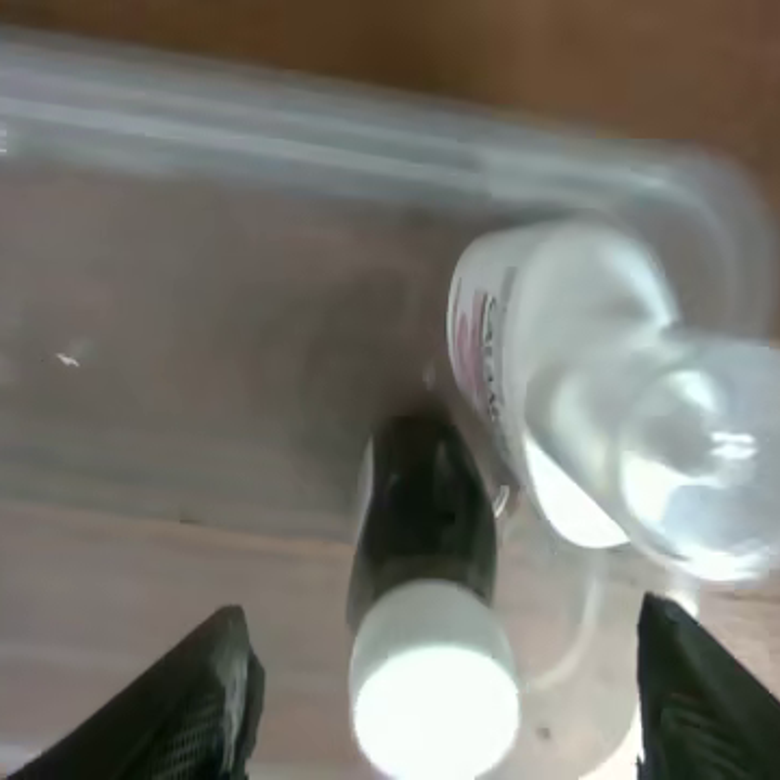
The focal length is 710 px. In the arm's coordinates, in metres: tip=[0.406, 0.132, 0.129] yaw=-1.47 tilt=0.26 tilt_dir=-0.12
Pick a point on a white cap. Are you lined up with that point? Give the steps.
White cap: at (436, 698)
Spot straight below the gripper: (400, 483)
Gap right in the picture ≈ 0.005 m
Gap up in the picture ≈ -0.023 m
Picture right, in the arm's axes = (cos(yaw), sin(yaw)) = (cos(-1.47), sin(-1.47)) = (0.101, -0.995)
Picture up, in the arm's axes = (-sin(yaw), cos(yaw)) = (0.995, 0.101)
Move = gap right · picture right + gap up · picture up = 0.005 · (0.101, -0.995) + (-0.023) · (0.995, 0.101) = (-0.022, -0.007) m
Goal = tip + move = (0.406, 0.132) + (-0.022, -0.007) = (0.384, 0.125) m
Distance to move = √((-0.022)² + (-0.007)²) = 0.023 m
Lined up (within 0.02 m)? 0.023 ≥ 0.02, so no
